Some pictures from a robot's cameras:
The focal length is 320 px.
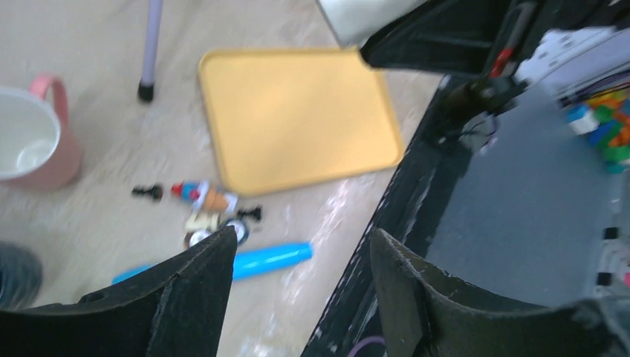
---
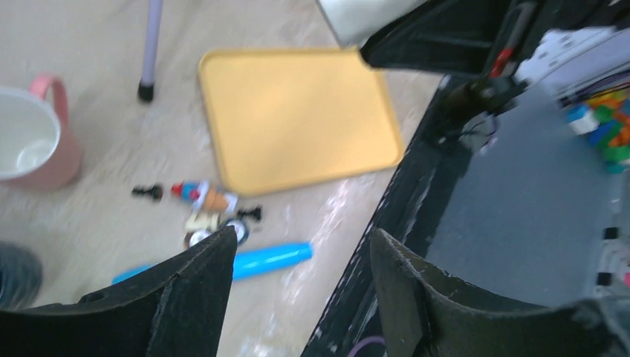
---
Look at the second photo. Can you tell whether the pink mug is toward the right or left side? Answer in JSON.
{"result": "left"}
